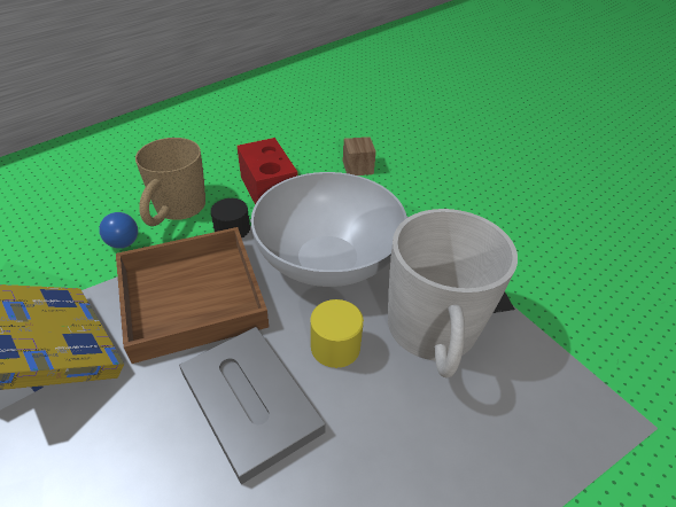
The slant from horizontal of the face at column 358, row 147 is 2°.
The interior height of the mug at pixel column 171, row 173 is 68 mm.
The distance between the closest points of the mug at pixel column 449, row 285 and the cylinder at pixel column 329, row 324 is 29 mm.
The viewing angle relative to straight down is 47°.
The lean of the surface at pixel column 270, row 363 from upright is 90°.
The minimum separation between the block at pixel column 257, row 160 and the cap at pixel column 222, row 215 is 20 mm.
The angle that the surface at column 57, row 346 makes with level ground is 37°.
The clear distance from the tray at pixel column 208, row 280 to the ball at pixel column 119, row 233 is 25 mm.
